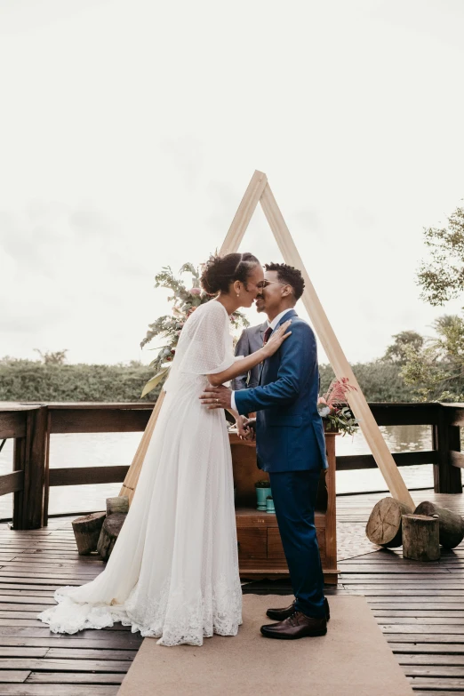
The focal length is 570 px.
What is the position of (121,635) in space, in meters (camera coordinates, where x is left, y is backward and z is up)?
(0.55, -2.79, -1.42)

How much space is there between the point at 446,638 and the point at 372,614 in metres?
0.44

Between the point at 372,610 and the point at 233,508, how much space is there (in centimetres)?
106

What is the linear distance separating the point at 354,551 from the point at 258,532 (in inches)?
43.7

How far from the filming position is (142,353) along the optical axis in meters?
4.55

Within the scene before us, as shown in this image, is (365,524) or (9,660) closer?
(9,660)

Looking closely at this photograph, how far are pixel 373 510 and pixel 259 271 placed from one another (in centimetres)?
275

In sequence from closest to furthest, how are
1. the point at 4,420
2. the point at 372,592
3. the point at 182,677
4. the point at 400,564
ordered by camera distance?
the point at 182,677 → the point at 372,592 → the point at 400,564 → the point at 4,420

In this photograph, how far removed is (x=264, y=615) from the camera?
3.05 m

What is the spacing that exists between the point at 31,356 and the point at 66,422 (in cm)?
547

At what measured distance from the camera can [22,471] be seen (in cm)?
528

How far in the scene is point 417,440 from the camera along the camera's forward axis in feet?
30.3

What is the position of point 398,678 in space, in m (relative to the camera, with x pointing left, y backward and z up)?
(-0.68, -2.31, -1.35)

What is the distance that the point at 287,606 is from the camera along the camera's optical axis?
319 centimetres

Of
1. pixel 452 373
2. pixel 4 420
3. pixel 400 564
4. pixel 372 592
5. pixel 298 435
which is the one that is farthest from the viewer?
pixel 452 373

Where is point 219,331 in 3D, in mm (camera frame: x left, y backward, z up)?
(65, -2863, 86)

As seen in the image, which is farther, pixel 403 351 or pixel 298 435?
pixel 403 351

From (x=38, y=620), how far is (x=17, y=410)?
7.78ft

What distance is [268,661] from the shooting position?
2469 millimetres

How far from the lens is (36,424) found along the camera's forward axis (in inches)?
210

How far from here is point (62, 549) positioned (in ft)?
14.8

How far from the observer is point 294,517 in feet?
8.87

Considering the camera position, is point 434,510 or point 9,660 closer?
point 9,660
